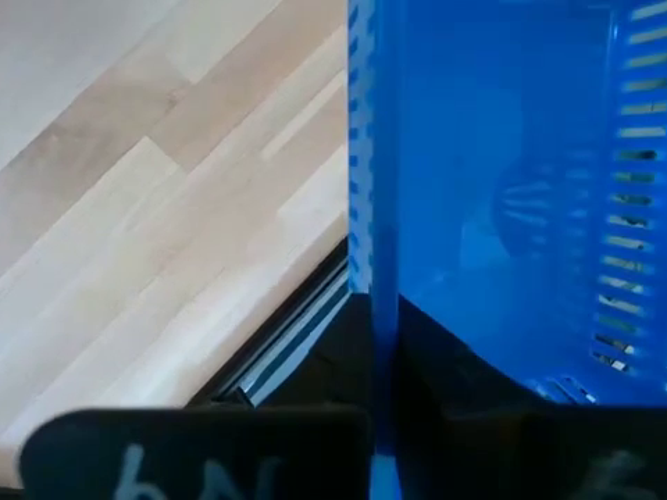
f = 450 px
From where the picture was taken, the spot at (614, 131) is about 0.19 metres away.
The depth of the spot at (14, 415) is 0.35 metres.
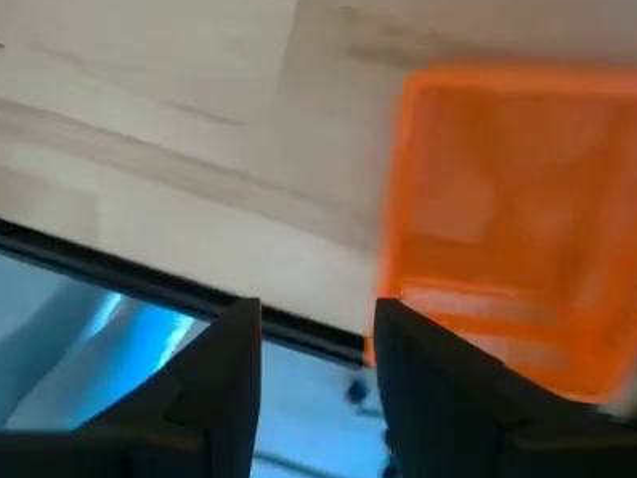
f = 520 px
From where the picture was taken, the spot at (255, 58) is about 0.24 metres away.
The depth of the spot at (583, 230) is 0.27 metres.
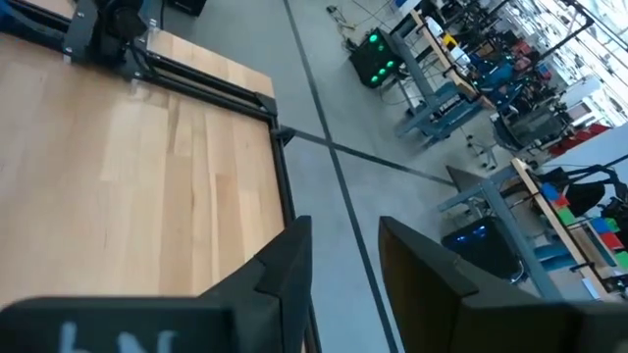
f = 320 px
From where the picture was taken, the spot at (587, 188) is about 2.68 metres away.
The depth of the spot at (463, 106) is 3.29 metres.
